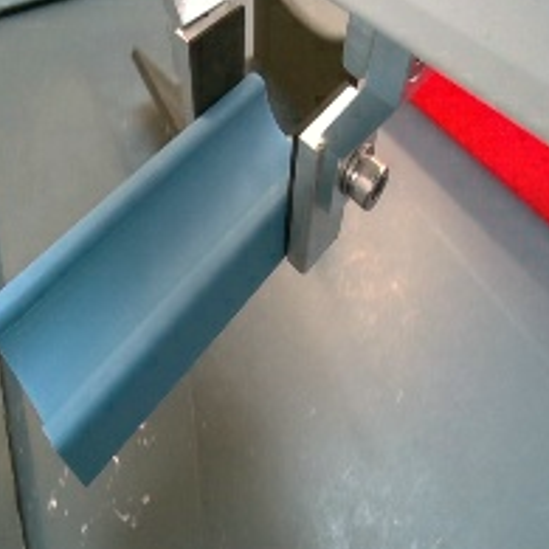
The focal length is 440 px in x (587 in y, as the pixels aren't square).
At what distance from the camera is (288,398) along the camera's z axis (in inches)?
8.46

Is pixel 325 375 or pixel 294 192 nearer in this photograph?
pixel 294 192

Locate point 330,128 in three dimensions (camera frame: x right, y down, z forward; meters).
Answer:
(0.015, -0.030, 0.121)

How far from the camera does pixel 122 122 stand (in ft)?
1.056

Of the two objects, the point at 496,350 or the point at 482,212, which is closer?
the point at 496,350

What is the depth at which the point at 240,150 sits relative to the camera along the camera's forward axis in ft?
0.496

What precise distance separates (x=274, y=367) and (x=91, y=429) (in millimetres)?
125

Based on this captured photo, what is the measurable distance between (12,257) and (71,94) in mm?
132

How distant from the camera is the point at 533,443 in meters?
0.209

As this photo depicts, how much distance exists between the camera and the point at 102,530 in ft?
0.590

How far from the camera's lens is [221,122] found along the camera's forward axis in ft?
0.494

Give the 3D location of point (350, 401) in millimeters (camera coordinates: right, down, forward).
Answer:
(36, 46, 216)

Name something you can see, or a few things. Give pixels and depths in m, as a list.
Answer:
- board (513,156): 0.286 m

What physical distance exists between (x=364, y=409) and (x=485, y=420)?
2.23 inches

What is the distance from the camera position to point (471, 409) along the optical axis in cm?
21.7

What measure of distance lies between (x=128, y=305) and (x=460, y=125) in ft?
0.889

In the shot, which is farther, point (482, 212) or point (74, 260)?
point (482, 212)

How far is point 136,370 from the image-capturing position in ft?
0.372
